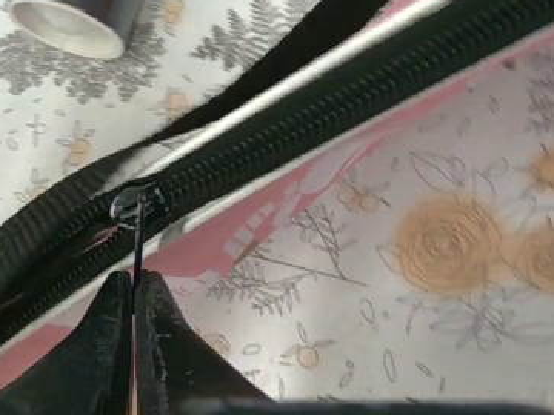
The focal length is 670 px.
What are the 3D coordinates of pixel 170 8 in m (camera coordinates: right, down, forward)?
(-0.061, -0.113, 0.374)

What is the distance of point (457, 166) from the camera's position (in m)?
0.315

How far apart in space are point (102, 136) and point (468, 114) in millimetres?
186

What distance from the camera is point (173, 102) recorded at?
357 mm

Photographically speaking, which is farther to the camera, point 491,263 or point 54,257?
point 491,263

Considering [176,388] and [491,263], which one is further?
[491,263]

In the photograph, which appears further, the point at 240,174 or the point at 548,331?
the point at 548,331

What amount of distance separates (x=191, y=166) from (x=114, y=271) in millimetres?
26

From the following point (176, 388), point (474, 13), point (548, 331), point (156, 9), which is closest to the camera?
point (176, 388)

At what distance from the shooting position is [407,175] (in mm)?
319

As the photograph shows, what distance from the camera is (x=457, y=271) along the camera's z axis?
0.994 feet

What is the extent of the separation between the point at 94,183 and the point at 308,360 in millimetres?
199

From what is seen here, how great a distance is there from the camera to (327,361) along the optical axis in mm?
305

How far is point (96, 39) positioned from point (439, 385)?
9.48 inches

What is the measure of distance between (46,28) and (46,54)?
0.028m

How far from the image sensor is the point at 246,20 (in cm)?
36.0

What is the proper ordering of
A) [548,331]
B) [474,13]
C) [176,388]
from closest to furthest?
[176,388] → [474,13] → [548,331]

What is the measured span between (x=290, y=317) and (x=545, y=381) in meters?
0.103

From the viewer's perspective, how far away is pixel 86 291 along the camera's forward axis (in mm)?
130

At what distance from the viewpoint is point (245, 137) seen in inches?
4.87

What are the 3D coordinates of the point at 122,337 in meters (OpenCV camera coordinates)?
(-0.024, 0.020, 0.101)

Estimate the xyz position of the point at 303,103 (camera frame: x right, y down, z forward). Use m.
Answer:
(0.004, -0.018, 0.121)

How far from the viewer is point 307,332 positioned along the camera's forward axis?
31.0 cm
